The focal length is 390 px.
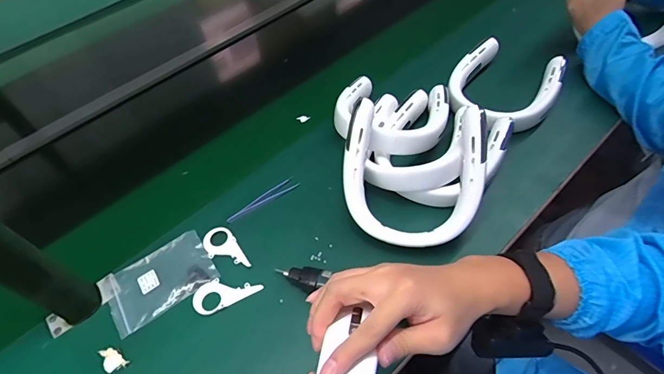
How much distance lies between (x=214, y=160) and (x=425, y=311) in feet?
1.999

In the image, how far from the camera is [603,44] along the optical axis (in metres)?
0.727

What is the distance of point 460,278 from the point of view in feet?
1.109

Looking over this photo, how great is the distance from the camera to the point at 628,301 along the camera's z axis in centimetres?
34.8

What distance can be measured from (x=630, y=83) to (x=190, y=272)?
772 millimetres

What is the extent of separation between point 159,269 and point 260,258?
153 mm

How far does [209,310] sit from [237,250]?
0.095 metres

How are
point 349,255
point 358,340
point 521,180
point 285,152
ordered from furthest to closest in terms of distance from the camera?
point 285,152 > point 521,180 > point 349,255 > point 358,340

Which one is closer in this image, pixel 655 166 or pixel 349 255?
pixel 349 255

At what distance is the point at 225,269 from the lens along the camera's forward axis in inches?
22.62

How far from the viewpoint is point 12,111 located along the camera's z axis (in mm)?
1184

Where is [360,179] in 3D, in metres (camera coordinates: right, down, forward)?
(0.042, -0.011, 0.564)

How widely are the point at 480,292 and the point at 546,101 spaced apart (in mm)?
500

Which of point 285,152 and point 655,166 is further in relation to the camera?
point 655,166

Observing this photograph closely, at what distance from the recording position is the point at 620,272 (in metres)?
0.354

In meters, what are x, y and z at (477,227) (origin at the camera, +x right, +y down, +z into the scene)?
(0.216, 0.061, 0.576)

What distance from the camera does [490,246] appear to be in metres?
0.566

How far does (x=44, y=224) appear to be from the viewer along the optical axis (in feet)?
3.931

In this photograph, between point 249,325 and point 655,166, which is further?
point 655,166

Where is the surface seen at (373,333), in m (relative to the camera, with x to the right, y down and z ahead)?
(0.030, 0.107, 0.283)

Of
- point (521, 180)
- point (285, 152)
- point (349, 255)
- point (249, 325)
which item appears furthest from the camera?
point (285, 152)

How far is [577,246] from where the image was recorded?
15.09 inches

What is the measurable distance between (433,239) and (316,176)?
22.8cm
